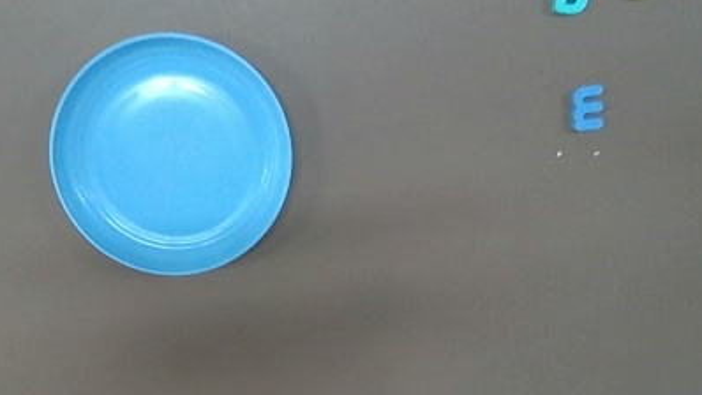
Does the blue plate at <170, 133> fit in 100 mm of space side to side?
=> no
Give me the depth of the blue plate at <170, 133>. Roughly is fine.
=> ~570 mm
